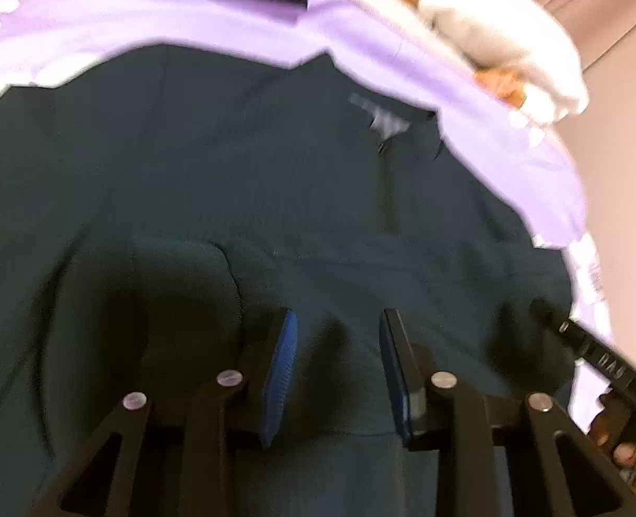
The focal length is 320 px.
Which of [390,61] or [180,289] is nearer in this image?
[180,289]

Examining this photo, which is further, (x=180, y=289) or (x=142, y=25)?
(x=142, y=25)

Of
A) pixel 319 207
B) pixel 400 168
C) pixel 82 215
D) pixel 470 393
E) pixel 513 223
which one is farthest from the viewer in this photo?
pixel 513 223

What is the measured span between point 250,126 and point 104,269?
0.450 feet

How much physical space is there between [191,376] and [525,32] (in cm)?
69.7

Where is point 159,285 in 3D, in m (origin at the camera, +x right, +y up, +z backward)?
(-0.073, -0.013, -0.136)

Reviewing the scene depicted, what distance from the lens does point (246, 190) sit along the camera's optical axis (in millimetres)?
185

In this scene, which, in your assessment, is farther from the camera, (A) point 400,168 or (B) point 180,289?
(A) point 400,168

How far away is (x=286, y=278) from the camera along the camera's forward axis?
172 millimetres

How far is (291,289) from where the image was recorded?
0.170m

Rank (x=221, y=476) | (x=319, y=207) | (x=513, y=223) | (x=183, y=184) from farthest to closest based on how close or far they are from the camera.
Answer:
(x=513, y=223), (x=319, y=207), (x=183, y=184), (x=221, y=476)

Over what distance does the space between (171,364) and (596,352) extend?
0.799ft

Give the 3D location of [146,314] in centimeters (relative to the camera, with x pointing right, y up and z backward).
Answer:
(-7.8, -2.6, -13.0)

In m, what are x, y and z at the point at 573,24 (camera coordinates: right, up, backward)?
(0.976, 0.900, -0.694)

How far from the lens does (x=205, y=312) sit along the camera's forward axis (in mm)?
142

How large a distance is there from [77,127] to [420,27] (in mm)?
510

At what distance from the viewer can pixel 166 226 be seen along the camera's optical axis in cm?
15.1

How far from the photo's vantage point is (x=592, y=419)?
1.030ft

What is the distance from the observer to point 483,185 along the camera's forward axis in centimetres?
34.8

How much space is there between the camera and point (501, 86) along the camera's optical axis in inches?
18.50

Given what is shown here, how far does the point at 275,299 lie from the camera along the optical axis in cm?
16.3

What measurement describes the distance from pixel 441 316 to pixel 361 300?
6.7cm

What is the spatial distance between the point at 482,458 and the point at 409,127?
0.325 meters
